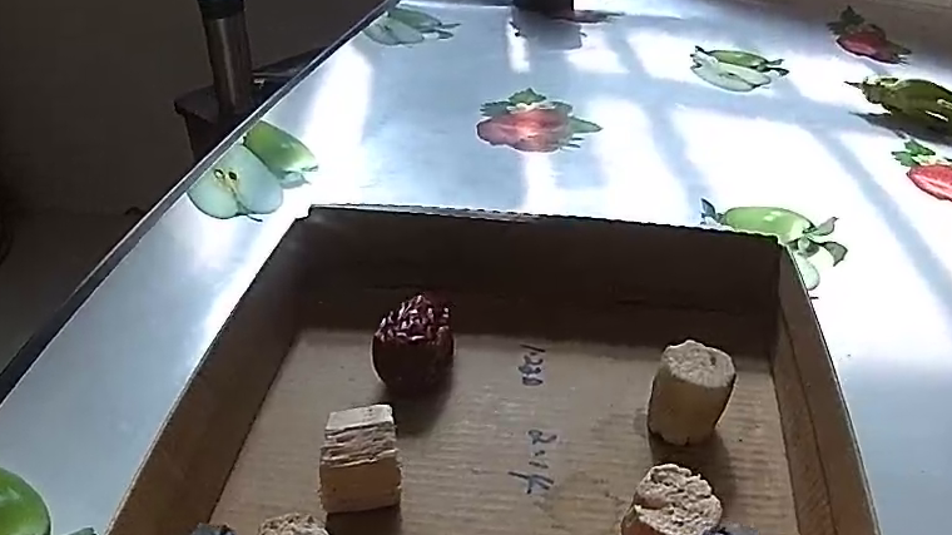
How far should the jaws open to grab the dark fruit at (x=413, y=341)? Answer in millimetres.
roughly 29 mm
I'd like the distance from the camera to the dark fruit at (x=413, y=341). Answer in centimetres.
Somewhere near 26.7 cm.
